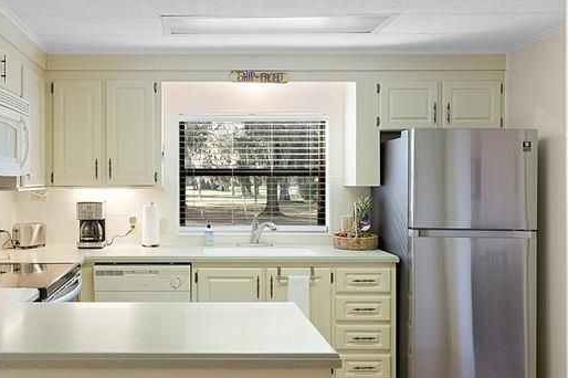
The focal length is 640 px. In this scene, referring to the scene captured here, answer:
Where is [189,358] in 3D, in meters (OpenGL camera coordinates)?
(-0.27, -0.49, -1.81)

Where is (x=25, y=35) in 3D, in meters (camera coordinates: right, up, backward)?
(-1.52, 0.91, -3.57)

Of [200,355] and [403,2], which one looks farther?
[403,2]

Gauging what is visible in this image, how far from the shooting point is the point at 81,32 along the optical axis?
3653 mm

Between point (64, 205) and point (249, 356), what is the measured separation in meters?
3.10

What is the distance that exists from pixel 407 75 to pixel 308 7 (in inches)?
60.7

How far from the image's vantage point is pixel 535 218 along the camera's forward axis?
4.17 meters

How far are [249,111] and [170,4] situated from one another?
1746 mm

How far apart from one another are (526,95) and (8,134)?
3254mm

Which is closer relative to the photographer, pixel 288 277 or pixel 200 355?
pixel 200 355

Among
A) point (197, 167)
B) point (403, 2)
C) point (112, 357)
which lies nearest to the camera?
point (112, 357)

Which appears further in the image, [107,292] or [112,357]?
[107,292]

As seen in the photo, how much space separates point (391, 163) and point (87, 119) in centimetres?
210

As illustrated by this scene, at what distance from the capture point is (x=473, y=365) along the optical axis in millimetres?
4127

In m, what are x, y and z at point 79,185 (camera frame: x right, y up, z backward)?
(-1.43, 0.03, -4.27)

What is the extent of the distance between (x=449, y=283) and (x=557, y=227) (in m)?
0.72

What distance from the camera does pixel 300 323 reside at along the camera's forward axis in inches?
86.2

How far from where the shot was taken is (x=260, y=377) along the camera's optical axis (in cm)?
185

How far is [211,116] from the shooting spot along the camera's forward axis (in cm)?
477

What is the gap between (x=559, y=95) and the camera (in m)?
4.04

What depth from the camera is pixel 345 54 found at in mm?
4543

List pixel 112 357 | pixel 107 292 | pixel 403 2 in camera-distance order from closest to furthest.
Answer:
pixel 112 357 → pixel 403 2 → pixel 107 292

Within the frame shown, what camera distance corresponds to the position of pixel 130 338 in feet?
6.33
